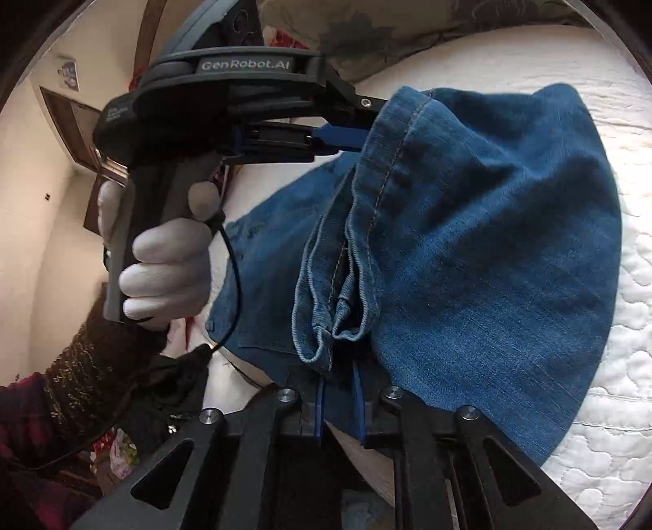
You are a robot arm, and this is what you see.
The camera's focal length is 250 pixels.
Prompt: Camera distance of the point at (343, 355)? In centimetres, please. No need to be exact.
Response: 12 centimetres

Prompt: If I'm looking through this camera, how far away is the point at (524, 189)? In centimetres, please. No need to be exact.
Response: 8 centimetres

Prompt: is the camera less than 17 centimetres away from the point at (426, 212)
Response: yes

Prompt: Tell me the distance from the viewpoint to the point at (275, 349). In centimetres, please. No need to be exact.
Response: 20 centimetres

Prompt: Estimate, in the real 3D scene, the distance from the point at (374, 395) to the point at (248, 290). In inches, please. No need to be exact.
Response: 8 inches

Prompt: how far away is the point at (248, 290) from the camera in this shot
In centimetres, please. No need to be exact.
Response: 25 centimetres

